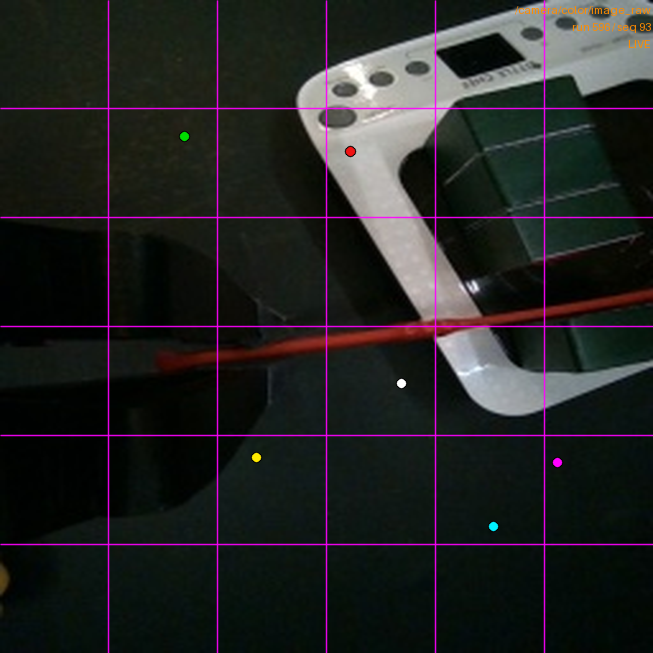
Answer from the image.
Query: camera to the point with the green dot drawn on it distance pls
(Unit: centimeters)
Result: 21
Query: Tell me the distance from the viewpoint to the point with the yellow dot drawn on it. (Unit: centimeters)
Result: 21
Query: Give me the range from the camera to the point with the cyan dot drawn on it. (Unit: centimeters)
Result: 22
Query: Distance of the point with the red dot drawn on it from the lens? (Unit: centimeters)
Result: 19
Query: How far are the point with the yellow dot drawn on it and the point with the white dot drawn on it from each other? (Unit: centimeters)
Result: 7
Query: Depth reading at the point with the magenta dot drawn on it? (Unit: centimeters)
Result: 22
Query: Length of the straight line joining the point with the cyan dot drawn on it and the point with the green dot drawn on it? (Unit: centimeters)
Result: 24
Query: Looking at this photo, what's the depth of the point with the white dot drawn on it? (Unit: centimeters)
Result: 22
